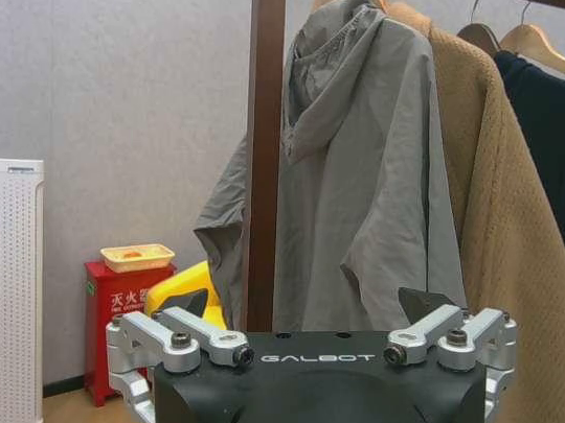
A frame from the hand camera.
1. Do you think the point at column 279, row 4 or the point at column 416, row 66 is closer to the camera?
the point at column 416, row 66
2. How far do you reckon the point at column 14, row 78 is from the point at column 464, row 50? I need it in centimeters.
178.1 centimeters
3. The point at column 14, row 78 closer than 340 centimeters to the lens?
yep
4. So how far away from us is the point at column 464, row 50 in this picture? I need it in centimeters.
40.1 centimeters
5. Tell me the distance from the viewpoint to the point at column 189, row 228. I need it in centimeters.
214.0 centimeters
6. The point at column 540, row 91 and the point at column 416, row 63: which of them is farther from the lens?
the point at column 540, row 91
